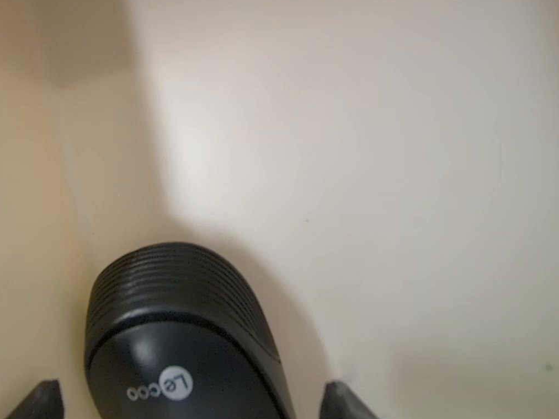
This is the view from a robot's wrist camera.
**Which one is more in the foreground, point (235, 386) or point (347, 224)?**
point (235, 386)

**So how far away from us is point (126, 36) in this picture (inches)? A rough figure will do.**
4

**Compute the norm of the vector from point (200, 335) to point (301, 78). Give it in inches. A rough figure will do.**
3

